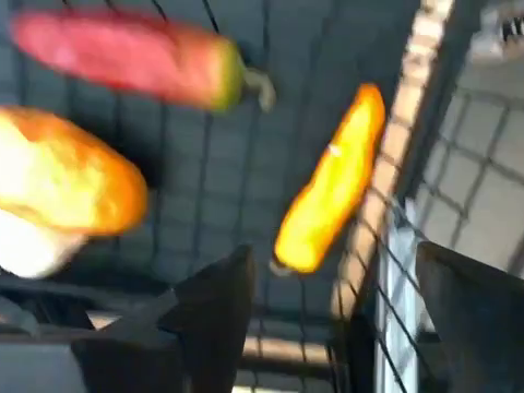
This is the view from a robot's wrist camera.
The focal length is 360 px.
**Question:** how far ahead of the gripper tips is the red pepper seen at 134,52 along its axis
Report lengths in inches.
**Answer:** 4.0 inches.

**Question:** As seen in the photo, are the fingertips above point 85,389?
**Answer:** Yes.

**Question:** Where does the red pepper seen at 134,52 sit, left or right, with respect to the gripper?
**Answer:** Left.

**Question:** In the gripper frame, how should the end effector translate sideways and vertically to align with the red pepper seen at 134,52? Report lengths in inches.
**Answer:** Left by 3.8 inches and up by 2.6 inches.

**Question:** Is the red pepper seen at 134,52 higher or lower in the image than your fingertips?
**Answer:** Higher.

